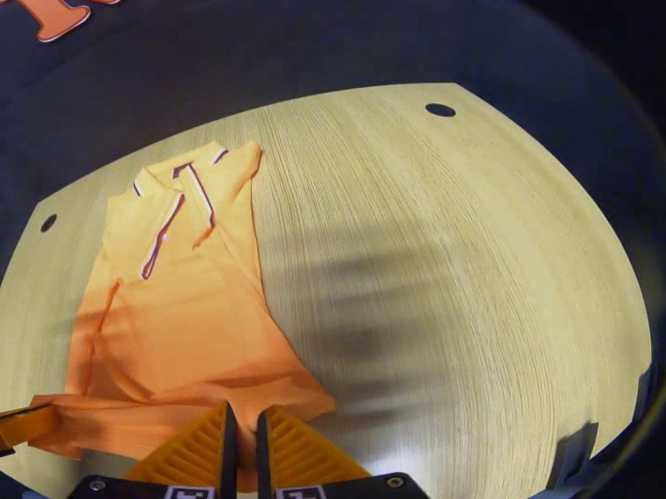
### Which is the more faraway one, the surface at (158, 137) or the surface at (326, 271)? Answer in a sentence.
The surface at (158, 137) is deeper.

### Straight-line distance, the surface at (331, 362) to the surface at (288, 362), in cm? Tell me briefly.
3.6 centimetres

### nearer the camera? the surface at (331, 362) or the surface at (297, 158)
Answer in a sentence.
The surface at (331, 362) is the nearer one.

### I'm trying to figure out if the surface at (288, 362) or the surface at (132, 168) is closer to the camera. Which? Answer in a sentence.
I'd say the surface at (288, 362).

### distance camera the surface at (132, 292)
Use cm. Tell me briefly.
Estimated at 28.3 centimetres.

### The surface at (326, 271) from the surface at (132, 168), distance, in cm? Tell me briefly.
Approximately 46.7 centimetres.

